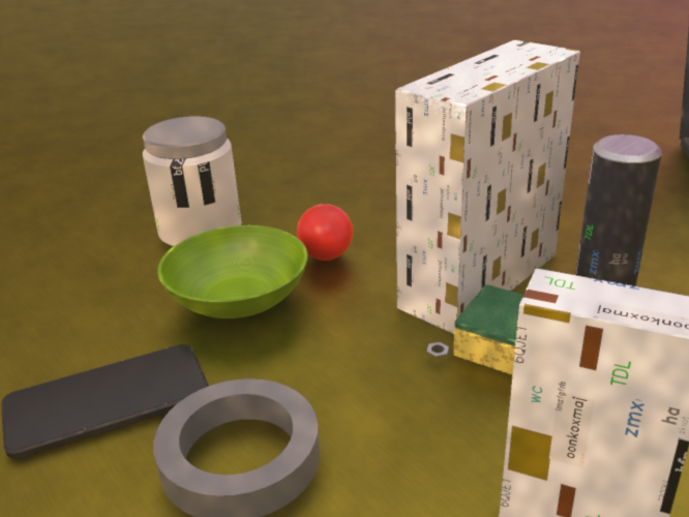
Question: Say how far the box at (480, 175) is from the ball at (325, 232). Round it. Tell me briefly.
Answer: 0.18 m or so.

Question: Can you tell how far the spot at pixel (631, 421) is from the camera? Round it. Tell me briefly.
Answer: Its depth is about 0.37 m.

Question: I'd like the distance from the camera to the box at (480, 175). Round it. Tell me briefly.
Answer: Roughly 0.56 m.

